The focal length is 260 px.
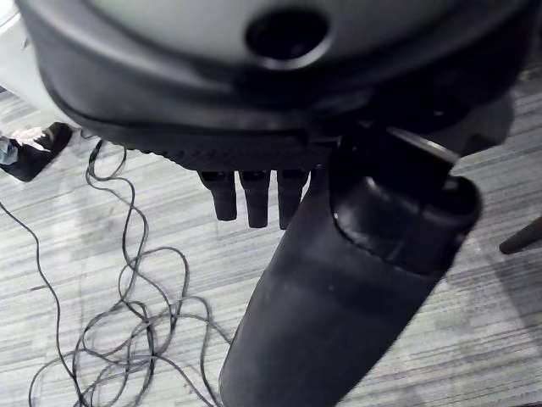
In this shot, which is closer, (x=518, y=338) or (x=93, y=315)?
(x=518, y=338)

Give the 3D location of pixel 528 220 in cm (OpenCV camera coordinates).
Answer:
(52.4, 1.5, 54.3)

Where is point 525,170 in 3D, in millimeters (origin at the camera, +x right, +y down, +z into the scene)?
(567, -102, 593)

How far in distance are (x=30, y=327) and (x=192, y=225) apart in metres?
0.49

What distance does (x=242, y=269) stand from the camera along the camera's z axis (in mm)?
613

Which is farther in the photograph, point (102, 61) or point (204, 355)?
point (204, 355)

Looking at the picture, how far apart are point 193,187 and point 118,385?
1.633 ft

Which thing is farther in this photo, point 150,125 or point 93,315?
point 93,315

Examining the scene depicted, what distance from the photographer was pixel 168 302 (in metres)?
0.61

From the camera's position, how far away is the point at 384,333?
0.207 feet

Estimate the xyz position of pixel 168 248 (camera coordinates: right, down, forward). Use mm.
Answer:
(-302, 92, 669)

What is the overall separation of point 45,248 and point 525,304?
3.942 ft

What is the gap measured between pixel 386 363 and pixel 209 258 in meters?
0.45

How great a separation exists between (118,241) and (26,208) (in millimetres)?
400

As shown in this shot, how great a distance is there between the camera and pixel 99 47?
0.05 metres

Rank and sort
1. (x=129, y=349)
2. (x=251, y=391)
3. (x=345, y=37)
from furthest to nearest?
(x=129, y=349)
(x=251, y=391)
(x=345, y=37)

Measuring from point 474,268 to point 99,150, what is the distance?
1126mm

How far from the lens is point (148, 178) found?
30.60 inches

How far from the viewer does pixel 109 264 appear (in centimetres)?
68.4

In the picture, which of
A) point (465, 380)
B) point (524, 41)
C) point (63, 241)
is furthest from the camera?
point (63, 241)

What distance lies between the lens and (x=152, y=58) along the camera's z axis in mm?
48

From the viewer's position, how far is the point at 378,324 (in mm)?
62

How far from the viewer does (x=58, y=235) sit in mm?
751
